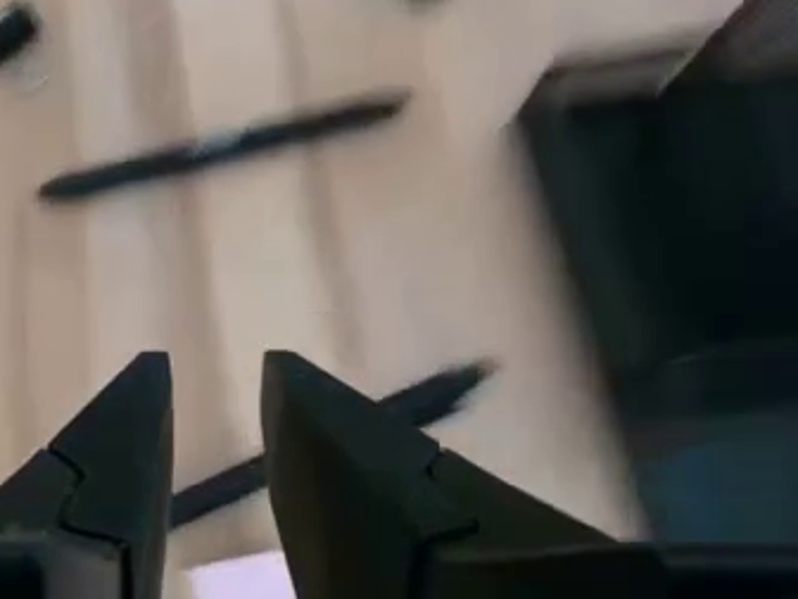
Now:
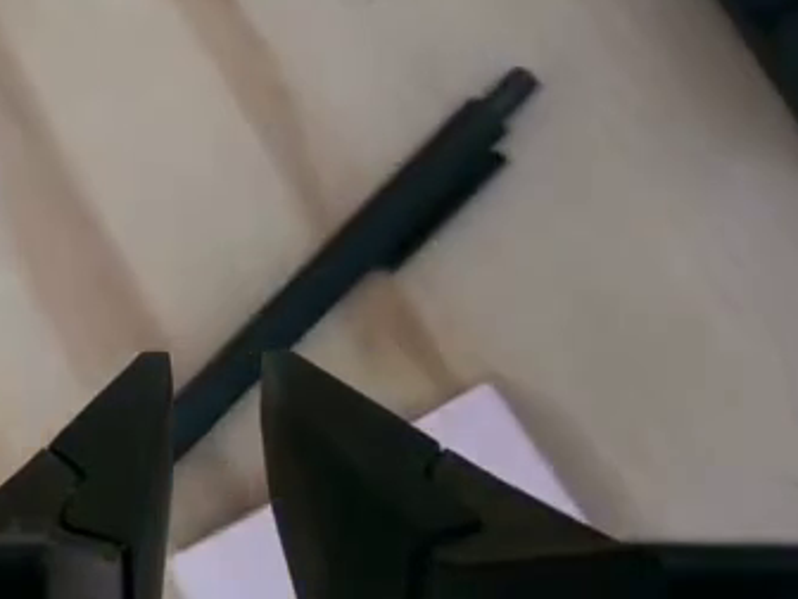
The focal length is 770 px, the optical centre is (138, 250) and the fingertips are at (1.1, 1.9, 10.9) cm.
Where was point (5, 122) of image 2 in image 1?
[185, 273]
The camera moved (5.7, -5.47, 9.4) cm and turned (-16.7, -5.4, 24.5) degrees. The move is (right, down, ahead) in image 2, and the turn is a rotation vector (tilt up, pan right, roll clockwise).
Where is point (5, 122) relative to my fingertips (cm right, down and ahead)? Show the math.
Same point in image 1: (185, 273)
Lens distortion: small
With the camera's turn undone = (185, 273) rotated by (16.7, 5.4, -24.5) degrees = (216, 11)
Disparity in x = 216 − 5 = 211 px
Pixels from centre = 216 − 138 = 78 px
Depth = (focal length × move right − pixels from centre × move ahead) / disparity = (770 × 5.7 − 78 × 9.4) / 211 = (4389 − 733.2) / 211 = 3655.8 / 211 = 17.3 cm
Right of the camera = (x − centre x) × depth / focal length = (5 − 138) × 17.3 / 770 = -3.0 cm
Down from the camera = (y − centre y) × depth / focal length = (122 − 250) × 17.3 / 770 = -2.9 cm
From the fingertips = (right, down, depth) − fingertips = (-3.0, -2.9, 17.3) − (1.1, 1.9, 10.9) = (-4.1, -4.8, 6.4) cm
Would the fingertips close on that exact spot? no
